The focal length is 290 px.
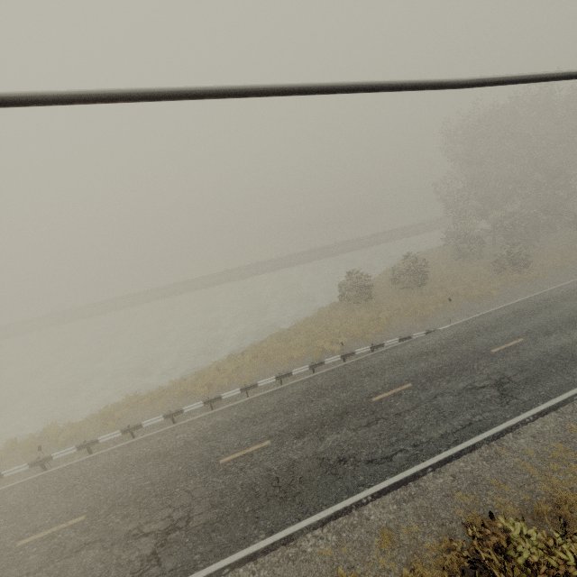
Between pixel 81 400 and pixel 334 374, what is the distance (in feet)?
58.8

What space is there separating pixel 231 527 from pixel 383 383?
9.10 meters

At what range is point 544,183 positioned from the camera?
26.0 m

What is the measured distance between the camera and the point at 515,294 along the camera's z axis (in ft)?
71.6

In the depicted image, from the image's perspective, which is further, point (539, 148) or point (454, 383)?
point (539, 148)

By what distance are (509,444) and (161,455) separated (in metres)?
14.4

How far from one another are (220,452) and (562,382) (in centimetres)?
1542

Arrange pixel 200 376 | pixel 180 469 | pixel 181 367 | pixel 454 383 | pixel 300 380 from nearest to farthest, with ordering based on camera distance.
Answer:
1. pixel 180 469
2. pixel 454 383
3. pixel 300 380
4. pixel 200 376
5. pixel 181 367

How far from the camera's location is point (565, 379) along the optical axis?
42.5 ft

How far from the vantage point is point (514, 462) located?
10.1m

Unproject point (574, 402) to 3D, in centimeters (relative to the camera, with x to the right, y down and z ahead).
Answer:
(1181, 471, 1191)

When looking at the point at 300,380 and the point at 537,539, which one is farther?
the point at 300,380

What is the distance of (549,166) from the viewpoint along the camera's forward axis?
1024 inches

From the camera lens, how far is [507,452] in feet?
34.5

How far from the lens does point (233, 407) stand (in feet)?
50.8

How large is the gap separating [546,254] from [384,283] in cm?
1523

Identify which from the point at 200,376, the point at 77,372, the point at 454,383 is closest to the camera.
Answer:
the point at 454,383

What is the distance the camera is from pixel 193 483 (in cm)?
1144

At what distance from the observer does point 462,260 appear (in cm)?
2992

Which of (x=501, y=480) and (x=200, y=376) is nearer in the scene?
(x=501, y=480)
